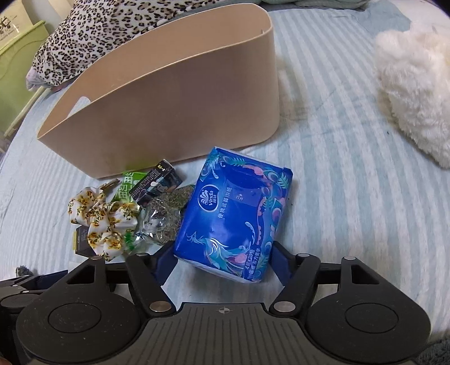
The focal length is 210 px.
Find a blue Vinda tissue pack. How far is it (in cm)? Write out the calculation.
Pixel: (236, 204)
Endpoints: (215, 273), (251, 157)
Apparent span = sqrt((251 - 215)^2 + (273 - 157)^2) = 121 px
Real span: about 8.5 cm
Depth = focal length * real span / apparent span = 210 * 8.5 / 121 = 14.8 cm
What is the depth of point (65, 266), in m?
0.217
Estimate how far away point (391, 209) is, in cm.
14.4
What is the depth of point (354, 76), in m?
0.219
